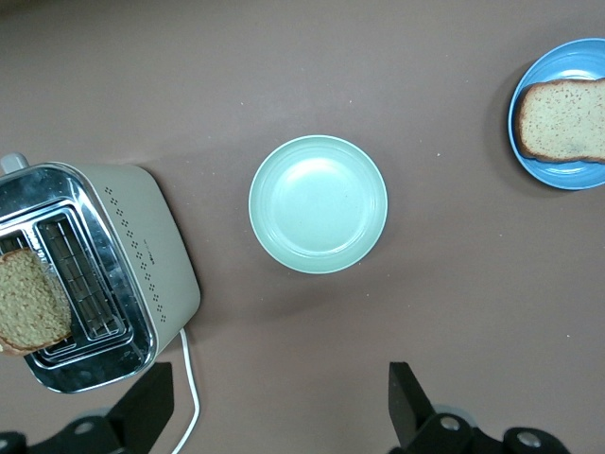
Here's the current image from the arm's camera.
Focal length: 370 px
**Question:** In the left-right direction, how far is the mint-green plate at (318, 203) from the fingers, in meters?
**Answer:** right 0.028

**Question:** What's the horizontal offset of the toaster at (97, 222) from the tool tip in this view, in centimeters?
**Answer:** left 20.5

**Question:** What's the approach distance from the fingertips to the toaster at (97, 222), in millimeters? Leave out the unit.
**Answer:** 217

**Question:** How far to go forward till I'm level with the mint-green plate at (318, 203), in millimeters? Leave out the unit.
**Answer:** 386

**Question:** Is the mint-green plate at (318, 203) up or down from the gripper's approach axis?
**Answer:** up

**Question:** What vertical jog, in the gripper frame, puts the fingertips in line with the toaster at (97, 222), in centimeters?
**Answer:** up 5.2

